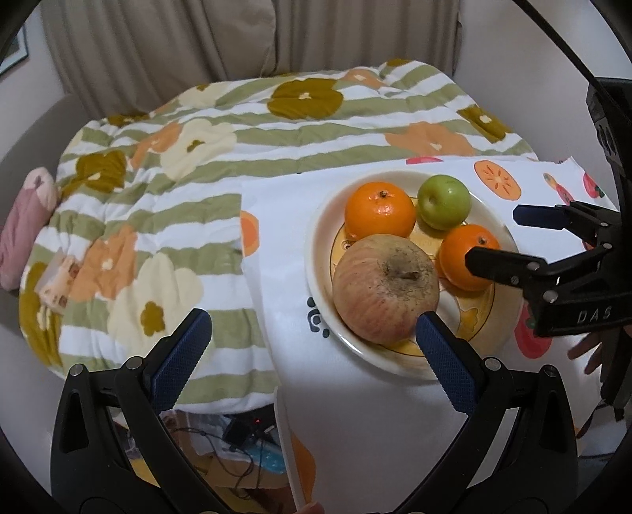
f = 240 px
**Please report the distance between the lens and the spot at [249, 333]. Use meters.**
Approximately 0.409 m

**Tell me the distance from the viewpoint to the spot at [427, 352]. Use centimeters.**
Approximately 9.1 cm

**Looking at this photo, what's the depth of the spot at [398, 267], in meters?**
Approximately 0.138 m

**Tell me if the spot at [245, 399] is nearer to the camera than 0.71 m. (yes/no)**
Yes

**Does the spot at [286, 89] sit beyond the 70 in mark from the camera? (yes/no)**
No

